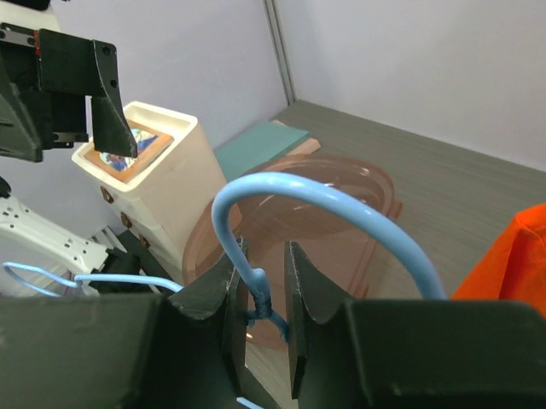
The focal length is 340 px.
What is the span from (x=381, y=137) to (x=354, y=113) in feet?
0.499

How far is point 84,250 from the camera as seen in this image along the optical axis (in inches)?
22.68

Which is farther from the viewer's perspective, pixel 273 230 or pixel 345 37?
pixel 345 37

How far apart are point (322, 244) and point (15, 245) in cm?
72.3

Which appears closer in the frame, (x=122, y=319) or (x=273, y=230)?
(x=122, y=319)

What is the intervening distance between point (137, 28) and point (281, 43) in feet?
1.440

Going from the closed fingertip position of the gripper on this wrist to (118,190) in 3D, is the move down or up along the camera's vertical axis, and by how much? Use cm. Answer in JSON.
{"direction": "up", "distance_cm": 4.2}

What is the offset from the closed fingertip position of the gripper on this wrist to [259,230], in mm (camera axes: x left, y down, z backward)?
(30, 43, -619)

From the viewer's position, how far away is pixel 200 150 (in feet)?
2.145

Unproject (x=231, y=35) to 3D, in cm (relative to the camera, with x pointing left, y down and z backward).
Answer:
(12.0, -47.6, -93.6)

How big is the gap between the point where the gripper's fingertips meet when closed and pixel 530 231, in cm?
20.6

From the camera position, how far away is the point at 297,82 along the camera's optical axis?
3.664ft

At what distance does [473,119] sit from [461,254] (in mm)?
334

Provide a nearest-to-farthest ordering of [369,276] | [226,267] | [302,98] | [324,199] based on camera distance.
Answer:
[324,199]
[226,267]
[369,276]
[302,98]

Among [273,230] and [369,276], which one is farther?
[273,230]

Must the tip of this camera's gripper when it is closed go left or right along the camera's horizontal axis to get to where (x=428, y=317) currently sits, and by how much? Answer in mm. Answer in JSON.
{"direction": "right", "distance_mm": 18}

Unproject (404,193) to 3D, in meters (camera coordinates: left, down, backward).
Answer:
(-0.292, -0.023, -0.745)

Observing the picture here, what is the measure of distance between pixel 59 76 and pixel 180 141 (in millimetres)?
326

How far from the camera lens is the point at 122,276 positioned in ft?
1.953

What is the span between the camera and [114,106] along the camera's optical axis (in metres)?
0.289

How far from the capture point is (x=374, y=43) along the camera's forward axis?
81.2cm

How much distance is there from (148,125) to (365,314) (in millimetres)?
750

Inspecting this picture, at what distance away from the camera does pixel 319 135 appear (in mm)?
982

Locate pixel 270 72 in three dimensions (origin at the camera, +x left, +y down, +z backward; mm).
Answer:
(11, -425, -1076)

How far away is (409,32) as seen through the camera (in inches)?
28.80

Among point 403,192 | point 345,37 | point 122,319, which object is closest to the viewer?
point 122,319

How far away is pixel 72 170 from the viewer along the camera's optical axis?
0.807 meters
